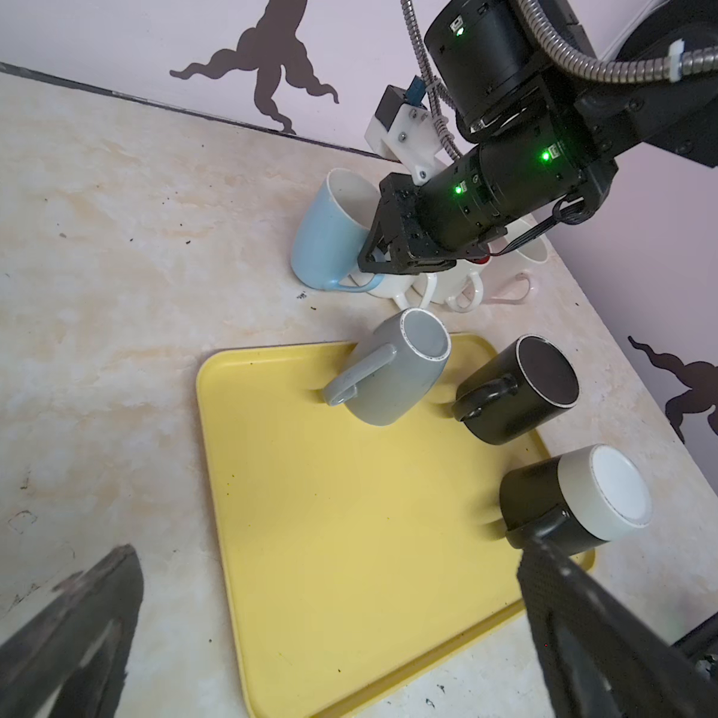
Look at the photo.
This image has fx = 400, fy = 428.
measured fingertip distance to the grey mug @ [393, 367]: 0.259 m
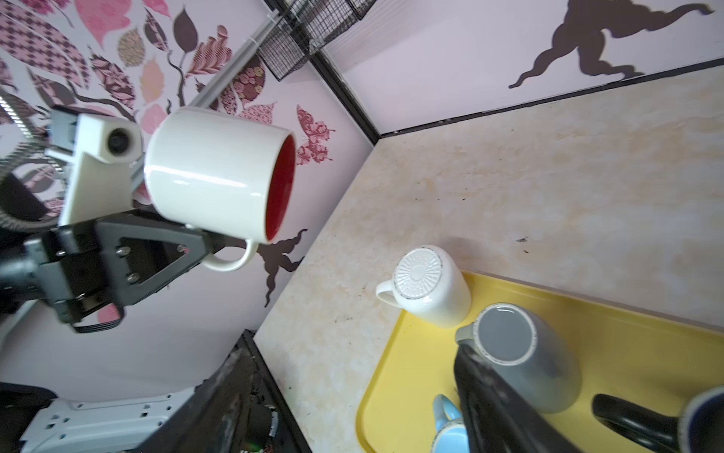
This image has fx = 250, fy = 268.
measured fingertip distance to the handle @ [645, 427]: 0.224 m
